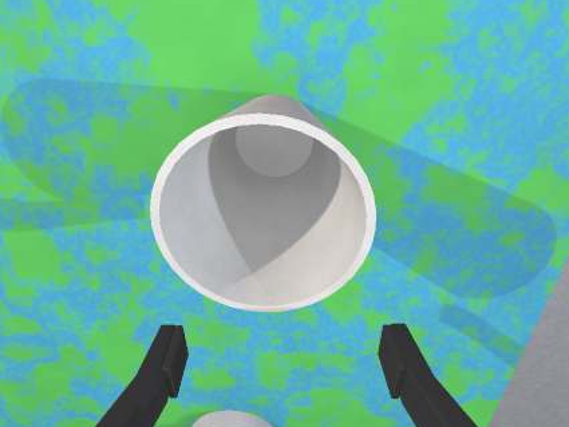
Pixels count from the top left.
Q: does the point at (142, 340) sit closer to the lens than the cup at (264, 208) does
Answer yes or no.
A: No.
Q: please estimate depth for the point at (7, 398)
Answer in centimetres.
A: 33.2 centimetres.
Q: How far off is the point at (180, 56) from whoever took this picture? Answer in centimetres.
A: 18.7 centimetres.
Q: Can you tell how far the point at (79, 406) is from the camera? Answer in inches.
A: 13.2 inches.
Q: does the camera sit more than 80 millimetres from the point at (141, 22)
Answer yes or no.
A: Yes.
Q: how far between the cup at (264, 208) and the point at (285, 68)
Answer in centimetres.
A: 7.7 centimetres.
